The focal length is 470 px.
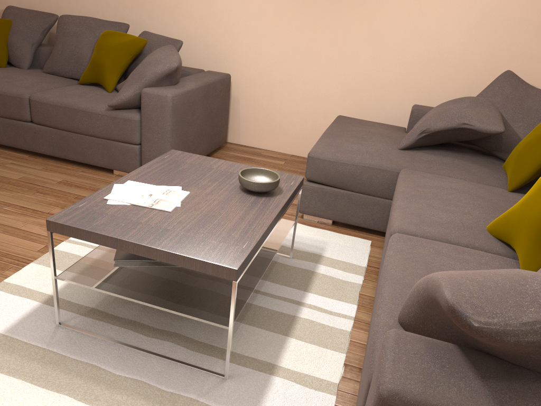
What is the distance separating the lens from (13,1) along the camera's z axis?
17.0ft

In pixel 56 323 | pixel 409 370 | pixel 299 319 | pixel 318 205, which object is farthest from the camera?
pixel 318 205

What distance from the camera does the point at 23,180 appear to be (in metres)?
3.60

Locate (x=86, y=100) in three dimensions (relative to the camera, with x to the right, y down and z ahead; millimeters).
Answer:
(-1495, -834, 3804)

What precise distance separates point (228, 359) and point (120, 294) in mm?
541

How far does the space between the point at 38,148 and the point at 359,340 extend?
3.15 m

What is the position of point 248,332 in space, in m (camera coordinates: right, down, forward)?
(-0.11, 0.63, 2.27)

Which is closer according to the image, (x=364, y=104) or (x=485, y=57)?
(x=485, y=57)

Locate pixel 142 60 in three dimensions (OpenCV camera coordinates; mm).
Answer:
(-1048, -1169, 3848)

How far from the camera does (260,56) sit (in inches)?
182

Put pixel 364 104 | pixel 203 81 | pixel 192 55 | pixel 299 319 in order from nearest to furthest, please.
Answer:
pixel 299 319 → pixel 203 81 → pixel 364 104 → pixel 192 55

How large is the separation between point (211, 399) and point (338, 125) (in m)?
2.66

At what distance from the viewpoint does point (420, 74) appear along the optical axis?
426 cm

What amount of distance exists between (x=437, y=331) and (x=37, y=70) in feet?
15.5

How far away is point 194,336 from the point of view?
87.2 inches

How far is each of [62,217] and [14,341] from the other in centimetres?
60

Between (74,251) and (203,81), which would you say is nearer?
(74,251)

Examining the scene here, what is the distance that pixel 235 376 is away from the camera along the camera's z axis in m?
2.01

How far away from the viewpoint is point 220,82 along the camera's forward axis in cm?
432

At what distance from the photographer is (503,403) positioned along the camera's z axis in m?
1.03

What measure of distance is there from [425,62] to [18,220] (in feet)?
11.5

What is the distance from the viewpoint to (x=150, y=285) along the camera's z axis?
2100mm

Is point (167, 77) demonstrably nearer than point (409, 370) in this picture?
No
